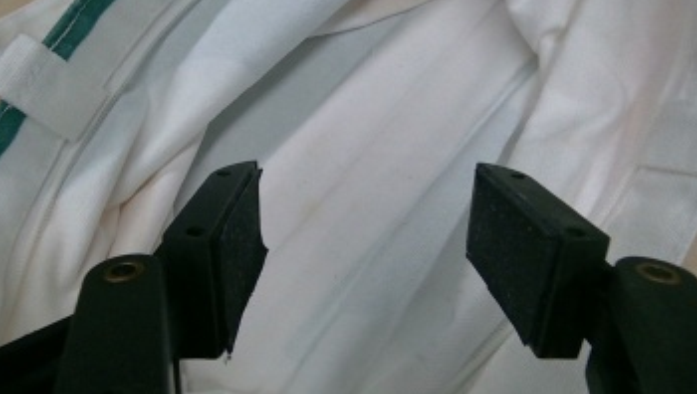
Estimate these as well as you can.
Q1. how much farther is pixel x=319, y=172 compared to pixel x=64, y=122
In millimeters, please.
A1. About 47 millimetres.

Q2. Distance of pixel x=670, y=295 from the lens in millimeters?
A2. About 69 millimetres.

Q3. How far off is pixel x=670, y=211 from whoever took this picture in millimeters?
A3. About 133 millimetres.

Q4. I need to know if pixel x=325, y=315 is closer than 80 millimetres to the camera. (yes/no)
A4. No.

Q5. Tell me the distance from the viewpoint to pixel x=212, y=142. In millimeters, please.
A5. About 219 millimetres.

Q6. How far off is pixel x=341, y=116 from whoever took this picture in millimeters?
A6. About 212 millimetres.

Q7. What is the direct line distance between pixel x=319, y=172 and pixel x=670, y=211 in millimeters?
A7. About 134 millimetres.

